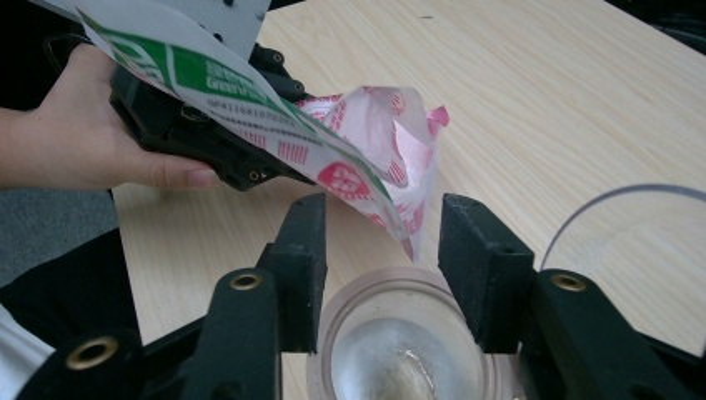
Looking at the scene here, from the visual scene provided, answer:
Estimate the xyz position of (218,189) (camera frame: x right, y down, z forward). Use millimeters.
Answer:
(-110, -9, 298)

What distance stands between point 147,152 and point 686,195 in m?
0.394

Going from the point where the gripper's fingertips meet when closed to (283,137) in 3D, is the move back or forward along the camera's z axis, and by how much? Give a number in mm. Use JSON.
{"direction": "forward", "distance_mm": 39}

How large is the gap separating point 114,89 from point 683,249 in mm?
382

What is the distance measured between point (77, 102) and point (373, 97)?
160mm

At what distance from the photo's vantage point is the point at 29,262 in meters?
0.940

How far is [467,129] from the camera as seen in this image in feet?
1.093

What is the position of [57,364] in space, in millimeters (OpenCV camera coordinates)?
(-44, 24, 53)

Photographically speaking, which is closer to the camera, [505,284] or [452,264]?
[505,284]

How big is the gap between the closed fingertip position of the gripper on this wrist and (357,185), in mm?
60

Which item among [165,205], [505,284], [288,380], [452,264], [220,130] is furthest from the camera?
[165,205]

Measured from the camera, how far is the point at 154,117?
0.179 meters

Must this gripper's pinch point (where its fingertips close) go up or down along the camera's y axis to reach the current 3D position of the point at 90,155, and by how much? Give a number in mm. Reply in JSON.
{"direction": "up", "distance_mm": 30}

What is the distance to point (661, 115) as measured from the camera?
1.120ft

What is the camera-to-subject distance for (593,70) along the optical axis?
1.246 feet

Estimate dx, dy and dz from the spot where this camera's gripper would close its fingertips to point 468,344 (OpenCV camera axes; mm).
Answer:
(39, 53, 36)

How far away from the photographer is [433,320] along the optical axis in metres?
0.156

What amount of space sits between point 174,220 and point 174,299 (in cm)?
6.5

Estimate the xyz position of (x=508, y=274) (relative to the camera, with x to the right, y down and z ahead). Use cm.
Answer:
(3.2, 1.5, 7.3)

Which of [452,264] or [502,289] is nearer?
[502,289]

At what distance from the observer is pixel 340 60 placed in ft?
1.285

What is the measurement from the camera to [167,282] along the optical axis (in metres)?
0.254

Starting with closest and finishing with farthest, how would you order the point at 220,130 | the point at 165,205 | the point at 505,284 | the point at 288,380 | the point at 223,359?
1. the point at 223,359
2. the point at 505,284
3. the point at 220,130
4. the point at 288,380
5. the point at 165,205

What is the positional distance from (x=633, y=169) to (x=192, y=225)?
0.367m

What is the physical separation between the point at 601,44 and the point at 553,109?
0.138m

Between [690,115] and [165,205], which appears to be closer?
[165,205]

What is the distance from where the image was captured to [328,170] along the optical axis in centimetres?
16.5
